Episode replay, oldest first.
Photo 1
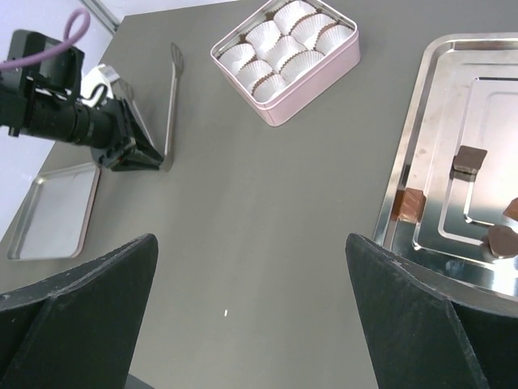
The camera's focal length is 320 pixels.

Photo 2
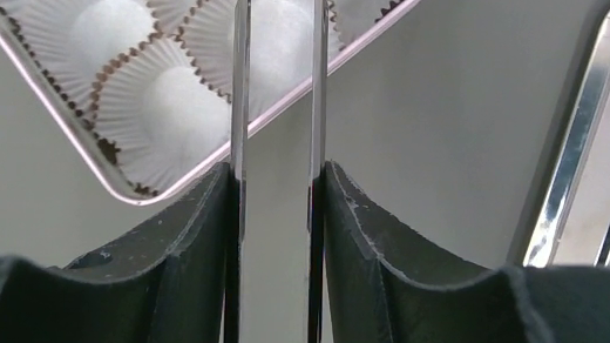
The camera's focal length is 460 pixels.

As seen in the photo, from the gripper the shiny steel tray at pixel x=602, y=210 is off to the right.
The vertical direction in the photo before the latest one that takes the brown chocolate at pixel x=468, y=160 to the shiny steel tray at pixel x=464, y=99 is up.
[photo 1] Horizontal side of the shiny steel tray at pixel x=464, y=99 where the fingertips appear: left
